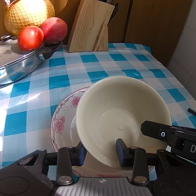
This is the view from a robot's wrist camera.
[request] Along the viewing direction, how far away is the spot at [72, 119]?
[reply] around 0.219 metres
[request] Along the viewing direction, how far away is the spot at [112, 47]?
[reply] around 0.540 metres
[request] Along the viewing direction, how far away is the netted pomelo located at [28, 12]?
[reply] around 0.253 metres
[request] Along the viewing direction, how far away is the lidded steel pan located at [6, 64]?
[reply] around 0.244 metres
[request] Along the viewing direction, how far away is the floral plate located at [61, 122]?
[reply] around 0.200 metres
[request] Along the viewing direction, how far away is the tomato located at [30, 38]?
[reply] around 0.248 metres
